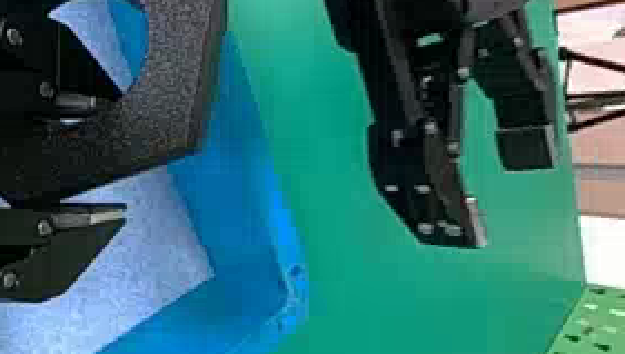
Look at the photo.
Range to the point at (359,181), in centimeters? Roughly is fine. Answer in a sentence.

From the lens, the point at (359,181) is about 49 centimeters away.

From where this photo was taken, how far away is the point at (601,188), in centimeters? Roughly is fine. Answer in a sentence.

The point at (601,188) appears at a camera distance of 153 centimeters.

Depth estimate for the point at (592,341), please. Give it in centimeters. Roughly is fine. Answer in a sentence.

Measured from the camera, the point at (592,341) is 84 centimeters away.

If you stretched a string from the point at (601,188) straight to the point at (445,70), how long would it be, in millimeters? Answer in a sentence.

From the point at (601,188) to the point at (445,70) it is 1620 millimeters.

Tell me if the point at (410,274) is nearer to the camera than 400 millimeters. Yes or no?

No.

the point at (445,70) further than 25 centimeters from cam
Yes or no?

No.

